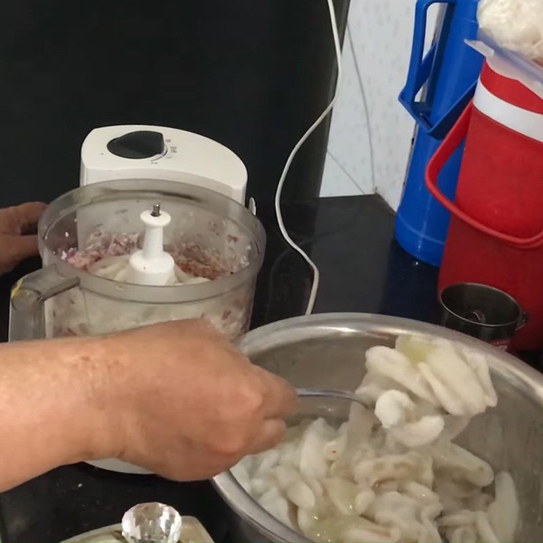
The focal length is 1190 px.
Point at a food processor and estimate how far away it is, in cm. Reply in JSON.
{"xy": [139, 261], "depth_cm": 97.8}
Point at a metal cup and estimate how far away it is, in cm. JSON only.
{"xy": [482, 312], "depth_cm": 109.8}
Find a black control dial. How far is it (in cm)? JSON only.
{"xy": [138, 145], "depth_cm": 109.8}
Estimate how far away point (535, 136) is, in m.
1.017
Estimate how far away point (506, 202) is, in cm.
105.8
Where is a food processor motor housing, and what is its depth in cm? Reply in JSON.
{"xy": [161, 158], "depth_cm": 108.9}
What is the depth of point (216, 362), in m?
0.861
